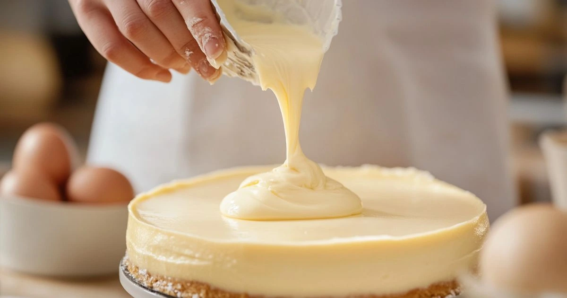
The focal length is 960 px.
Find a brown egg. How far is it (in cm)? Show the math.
Location: (98, 186)
Edges: (67, 184), (133, 189)
Span in pixels = sqrt((133 - 67)^2 + (189 - 184)^2) = 66 px
Actual span ≈ 5.3 cm
Distance = focal length * actual span / span in pixels = 960 * 5.3 / 66 = 77.1 cm
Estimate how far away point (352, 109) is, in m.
0.83
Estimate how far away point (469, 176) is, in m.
0.85
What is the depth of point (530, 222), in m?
0.49
